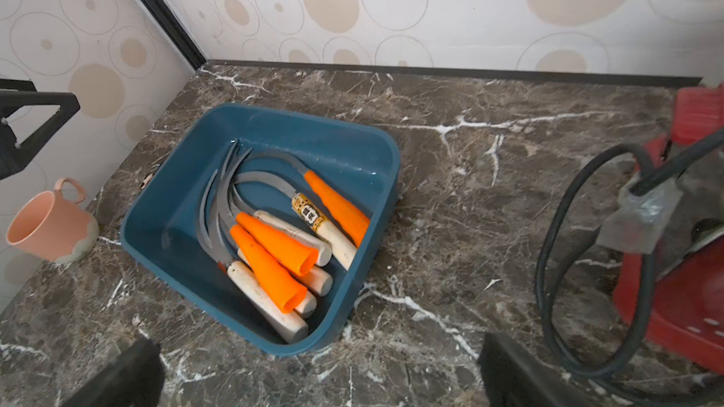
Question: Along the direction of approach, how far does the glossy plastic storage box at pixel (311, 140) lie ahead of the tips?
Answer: 14.7 inches

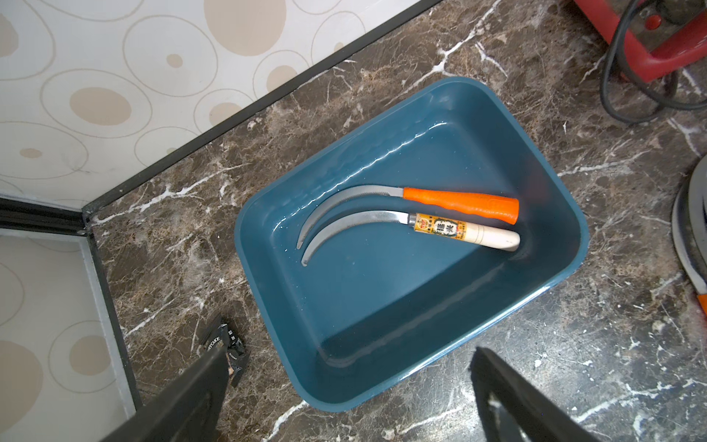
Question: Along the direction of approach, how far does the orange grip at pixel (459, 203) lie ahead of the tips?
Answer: 9.3 inches

